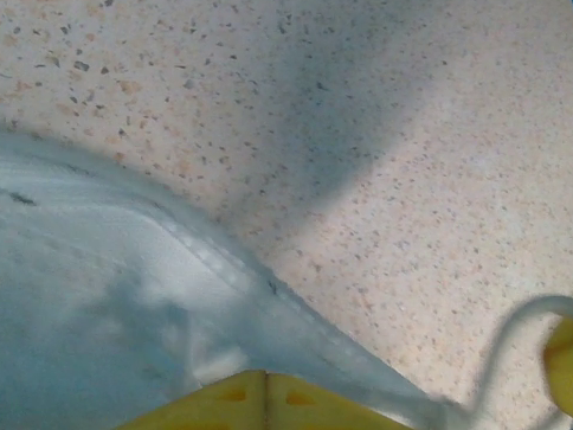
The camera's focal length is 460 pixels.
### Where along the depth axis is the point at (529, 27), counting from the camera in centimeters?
about 40.1 centimeters

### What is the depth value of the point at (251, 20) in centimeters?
about 20.4 centimeters

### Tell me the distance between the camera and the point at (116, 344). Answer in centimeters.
about 13.2 centimeters

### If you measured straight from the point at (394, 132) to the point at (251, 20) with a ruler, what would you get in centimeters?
about 9.9 centimeters

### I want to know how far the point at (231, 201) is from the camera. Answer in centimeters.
about 18.1 centimeters

